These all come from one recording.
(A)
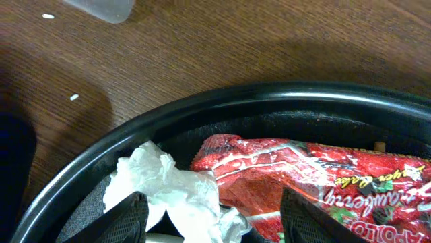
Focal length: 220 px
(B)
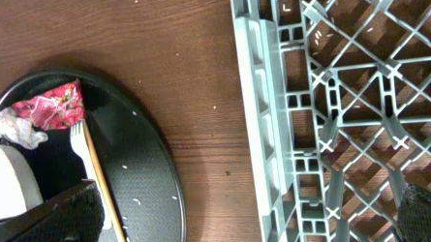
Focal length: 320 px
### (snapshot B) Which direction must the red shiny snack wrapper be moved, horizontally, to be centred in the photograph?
right

